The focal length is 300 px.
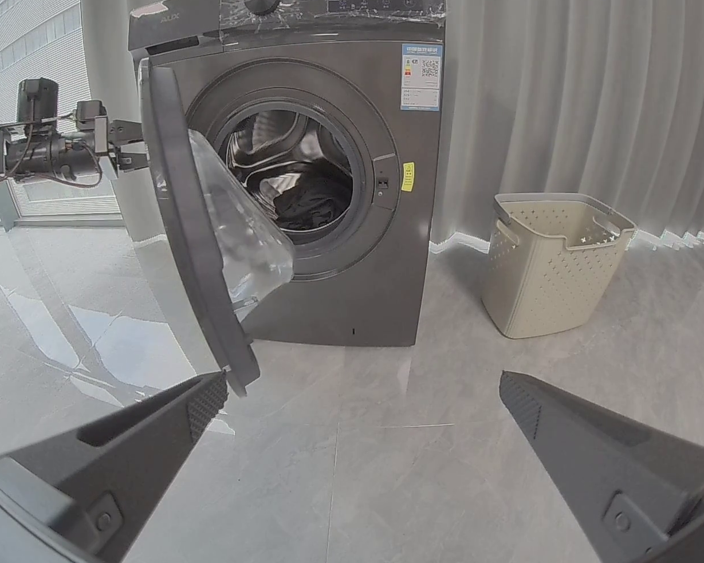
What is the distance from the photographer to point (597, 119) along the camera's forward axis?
80.2 cm

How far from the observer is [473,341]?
79.9cm

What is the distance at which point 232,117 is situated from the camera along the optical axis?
457mm

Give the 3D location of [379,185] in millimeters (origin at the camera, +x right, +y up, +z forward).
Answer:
(50, 174, 521)

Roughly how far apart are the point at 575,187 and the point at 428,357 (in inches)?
37.02

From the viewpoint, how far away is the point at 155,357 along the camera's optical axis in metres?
0.757

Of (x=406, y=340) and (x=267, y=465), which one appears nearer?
(x=267, y=465)

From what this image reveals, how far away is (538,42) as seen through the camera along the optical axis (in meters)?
0.680

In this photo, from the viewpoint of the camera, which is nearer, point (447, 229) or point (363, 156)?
point (363, 156)

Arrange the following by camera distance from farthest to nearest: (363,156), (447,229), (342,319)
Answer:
(447,229) → (342,319) → (363,156)

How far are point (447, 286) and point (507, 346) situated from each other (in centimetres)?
29.8

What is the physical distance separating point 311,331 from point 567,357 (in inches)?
27.60

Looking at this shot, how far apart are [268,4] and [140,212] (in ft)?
3.954

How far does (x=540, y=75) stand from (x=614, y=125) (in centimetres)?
41.2

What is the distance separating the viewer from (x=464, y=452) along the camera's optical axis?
56.5 cm

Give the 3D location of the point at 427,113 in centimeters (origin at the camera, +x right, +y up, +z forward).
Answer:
(12.6, 27.3, 42.8)

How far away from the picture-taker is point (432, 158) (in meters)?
0.476

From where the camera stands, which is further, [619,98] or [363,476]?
[619,98]

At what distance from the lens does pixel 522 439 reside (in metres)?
0.567

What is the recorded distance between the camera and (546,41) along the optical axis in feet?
2.233

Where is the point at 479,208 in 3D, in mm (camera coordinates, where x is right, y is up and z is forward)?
(519, 283, 1119)

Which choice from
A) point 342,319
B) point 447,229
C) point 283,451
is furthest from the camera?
point 447,229

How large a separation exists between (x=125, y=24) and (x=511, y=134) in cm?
149.6
